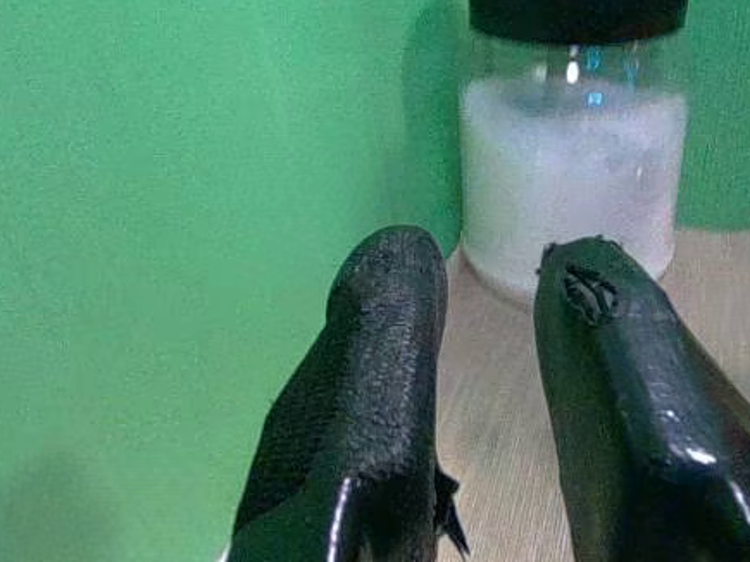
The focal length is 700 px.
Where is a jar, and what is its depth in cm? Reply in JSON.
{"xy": [573, 92], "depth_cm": 30.1}
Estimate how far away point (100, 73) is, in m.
0.176
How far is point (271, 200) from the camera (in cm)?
24.5
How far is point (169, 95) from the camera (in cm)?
19.8
